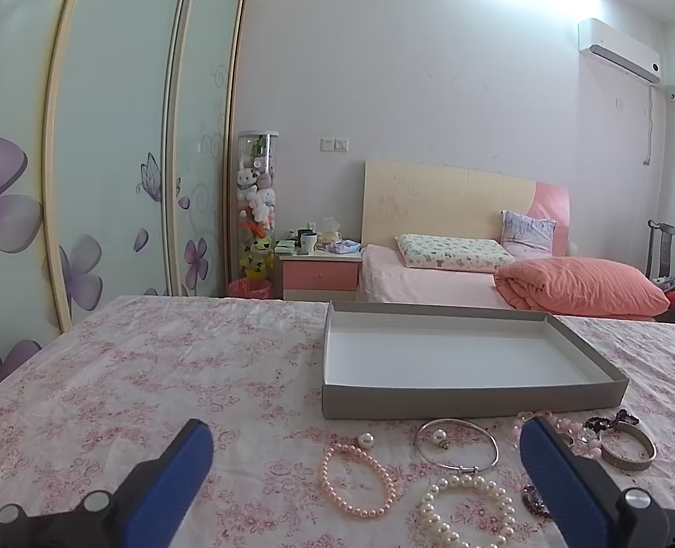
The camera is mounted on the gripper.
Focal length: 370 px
The camera sees the spot at column 153, row 105 at a depth of 4 feet.
The distance separating the spot at column 282, row 172 and the spot at column 291, row 219 is roughly 1 foot.
The image puts the spot at column 291, row 219 at a depth of 8 feet.
The straight-line distance between the spot at column 215, row 278 and the spot at column 581, row 241 is 9 feet.
The spot at column 342, row 118 sits 7 feet from the camera.
From the viewpoint of this photo, the spot at column 295, row 164 is 8 feet away.
The estimated depth of the spot at column 215, row 278 from the camera is 7 feet.
The distance from the camera to the spot at column 581, row 241 is 8 feet.
